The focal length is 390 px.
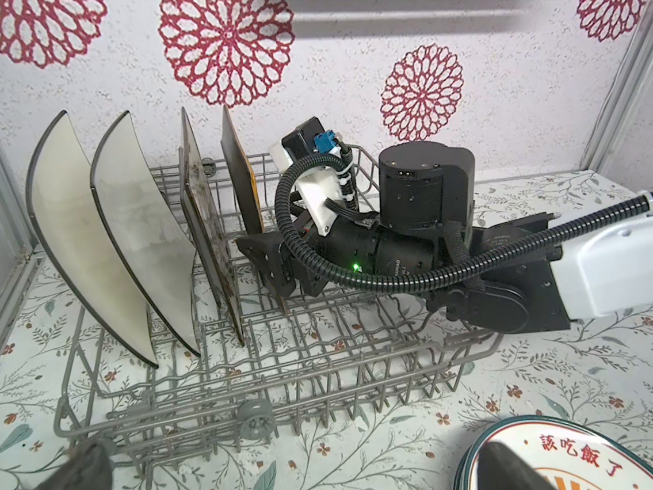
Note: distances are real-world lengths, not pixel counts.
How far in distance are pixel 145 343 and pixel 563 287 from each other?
1.302ft

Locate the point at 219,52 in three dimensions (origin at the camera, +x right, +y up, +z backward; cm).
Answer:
(-17.3, 28.7, -60.4)

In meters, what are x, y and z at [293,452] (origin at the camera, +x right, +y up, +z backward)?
(-0.034, -0.188, -0.372)

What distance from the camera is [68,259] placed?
0.322m

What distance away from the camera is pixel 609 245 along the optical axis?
10.18 inches

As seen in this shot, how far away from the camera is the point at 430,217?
11.86 inches

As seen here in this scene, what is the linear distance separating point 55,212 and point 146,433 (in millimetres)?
217

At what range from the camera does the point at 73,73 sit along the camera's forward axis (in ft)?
1.812

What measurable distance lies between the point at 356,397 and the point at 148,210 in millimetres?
307

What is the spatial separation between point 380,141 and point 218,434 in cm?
58.8

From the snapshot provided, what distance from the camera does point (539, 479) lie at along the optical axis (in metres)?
0.079

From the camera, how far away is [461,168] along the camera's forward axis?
27.9 cm

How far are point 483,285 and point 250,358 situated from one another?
274 mm

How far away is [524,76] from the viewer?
805 mm

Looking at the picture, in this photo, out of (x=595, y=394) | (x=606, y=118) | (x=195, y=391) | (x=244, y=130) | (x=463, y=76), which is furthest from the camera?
(x=606, y=118)

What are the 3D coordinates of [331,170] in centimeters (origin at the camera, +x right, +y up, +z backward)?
(0.2, 6.2, -34.4)

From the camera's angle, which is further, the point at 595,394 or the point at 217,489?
the point at 595,394

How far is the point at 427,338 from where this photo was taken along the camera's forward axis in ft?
1.620

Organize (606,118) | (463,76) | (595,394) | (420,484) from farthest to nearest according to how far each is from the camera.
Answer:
(606,118) > (463,76) > (595,394) > (420,484)

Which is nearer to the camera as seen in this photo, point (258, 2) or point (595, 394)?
point (595, 394)

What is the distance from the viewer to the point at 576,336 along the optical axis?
1.681ft

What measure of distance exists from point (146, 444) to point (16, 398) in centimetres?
16.8

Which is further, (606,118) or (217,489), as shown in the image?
(606,118)
